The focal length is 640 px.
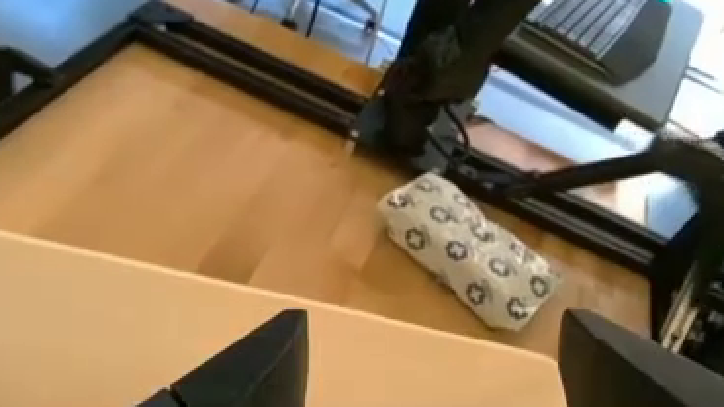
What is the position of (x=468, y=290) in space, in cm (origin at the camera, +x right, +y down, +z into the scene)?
(10.8, 8.9, 64.4)

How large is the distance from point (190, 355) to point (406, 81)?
0.45 meters

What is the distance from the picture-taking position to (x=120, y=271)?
1.082 feet

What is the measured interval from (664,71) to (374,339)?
0.90 m

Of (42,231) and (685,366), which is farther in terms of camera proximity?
(42,231)

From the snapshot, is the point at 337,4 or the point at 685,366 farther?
the point at 337,4

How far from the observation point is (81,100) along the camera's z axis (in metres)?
0.70

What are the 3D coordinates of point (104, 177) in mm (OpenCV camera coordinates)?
(-259, -26, 636)

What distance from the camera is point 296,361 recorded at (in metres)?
0.10

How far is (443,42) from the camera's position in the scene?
0.68 m

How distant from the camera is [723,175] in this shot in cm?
36.3

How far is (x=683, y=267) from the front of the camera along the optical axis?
2.435ft

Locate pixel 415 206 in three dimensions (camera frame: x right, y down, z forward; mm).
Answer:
(57, 3, 675)

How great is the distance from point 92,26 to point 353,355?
2.17 metres

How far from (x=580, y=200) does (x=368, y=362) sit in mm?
539

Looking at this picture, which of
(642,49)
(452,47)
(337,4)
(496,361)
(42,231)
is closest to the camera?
(496,361)

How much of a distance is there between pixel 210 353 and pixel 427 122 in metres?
0.47

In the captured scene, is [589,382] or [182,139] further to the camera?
[182,139]

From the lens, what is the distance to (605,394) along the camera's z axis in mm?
85

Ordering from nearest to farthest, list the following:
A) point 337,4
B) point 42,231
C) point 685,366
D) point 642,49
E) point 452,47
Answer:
1. point 685,366
2. point 42,231
3. point 452,47
4. point 642,49
5. point 337,4

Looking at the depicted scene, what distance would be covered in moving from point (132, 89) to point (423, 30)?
0.51m

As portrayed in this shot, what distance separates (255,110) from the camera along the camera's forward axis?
0.79 m

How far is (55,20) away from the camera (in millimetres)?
2161
